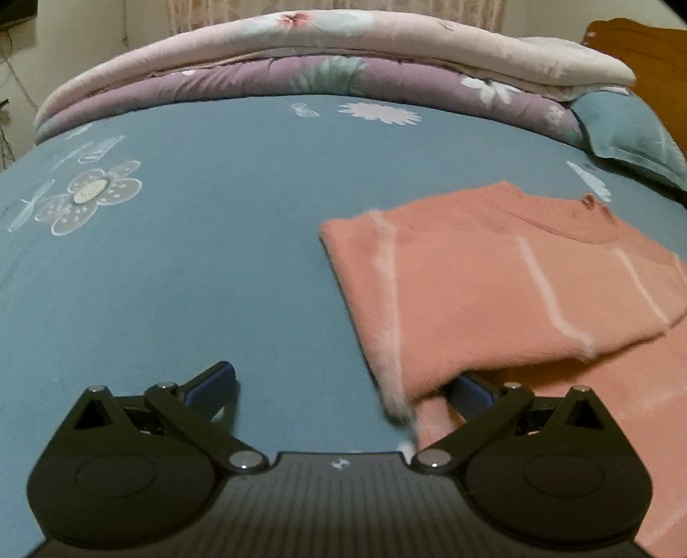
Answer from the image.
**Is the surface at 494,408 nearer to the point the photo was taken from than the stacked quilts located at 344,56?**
Yes

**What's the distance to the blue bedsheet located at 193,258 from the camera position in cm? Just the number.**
21.2

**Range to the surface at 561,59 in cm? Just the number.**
46.0

